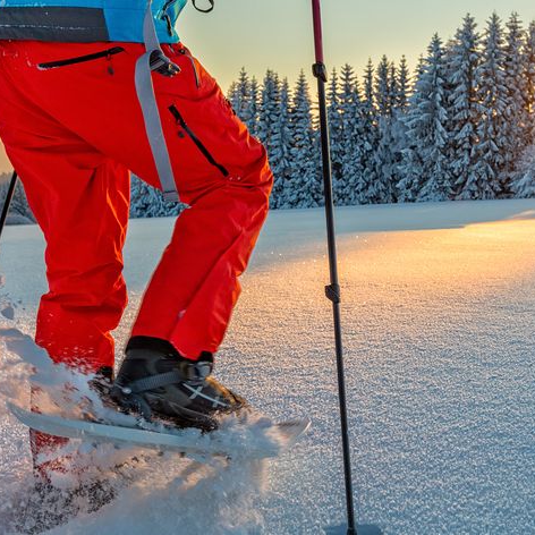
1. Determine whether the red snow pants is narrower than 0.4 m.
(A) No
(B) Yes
(A)
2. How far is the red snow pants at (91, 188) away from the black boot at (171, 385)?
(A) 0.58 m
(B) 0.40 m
(A)
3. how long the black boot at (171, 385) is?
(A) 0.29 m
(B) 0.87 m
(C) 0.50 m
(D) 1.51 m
(A)
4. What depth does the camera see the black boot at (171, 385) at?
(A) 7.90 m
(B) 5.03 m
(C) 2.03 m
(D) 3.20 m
(C)
